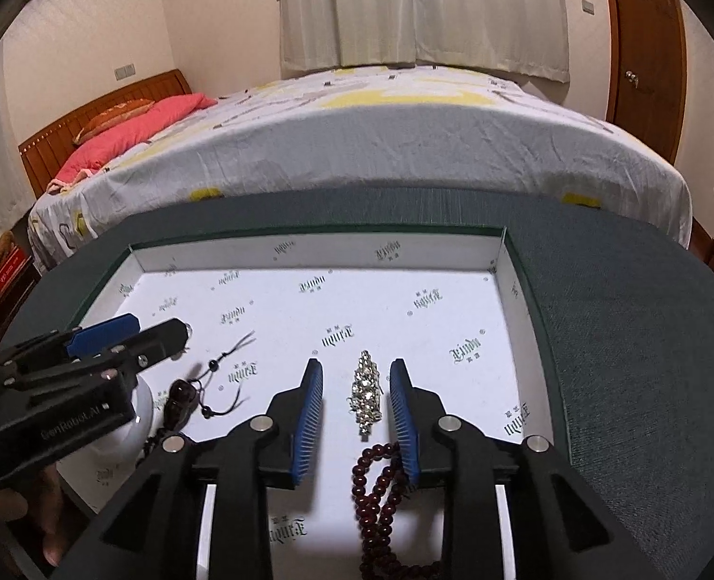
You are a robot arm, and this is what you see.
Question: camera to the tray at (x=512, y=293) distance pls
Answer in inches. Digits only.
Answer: 6.0

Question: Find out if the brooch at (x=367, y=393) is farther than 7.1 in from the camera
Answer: no

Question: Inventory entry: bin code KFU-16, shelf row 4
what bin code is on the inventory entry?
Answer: KFU-16

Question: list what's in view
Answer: A gripper, a white box, a sparkly ornament, dark red beads, a dark beaded cord, a bed, pillows, curtains and a door.

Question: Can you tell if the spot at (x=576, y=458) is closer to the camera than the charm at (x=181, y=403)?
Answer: yes

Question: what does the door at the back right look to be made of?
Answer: brown wood

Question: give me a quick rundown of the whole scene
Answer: A gripper is reaching over a shallow white box with printed lettering, its two blue-padded fingers on either side of a sparkly ornament. Strung beads and a dark corded piece also lie in the box, which rests on a dark fabric surface. Behind it is a bedroom with a made bed, pale curtains and a wooden door.

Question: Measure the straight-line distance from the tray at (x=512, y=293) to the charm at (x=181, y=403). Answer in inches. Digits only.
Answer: 7.8

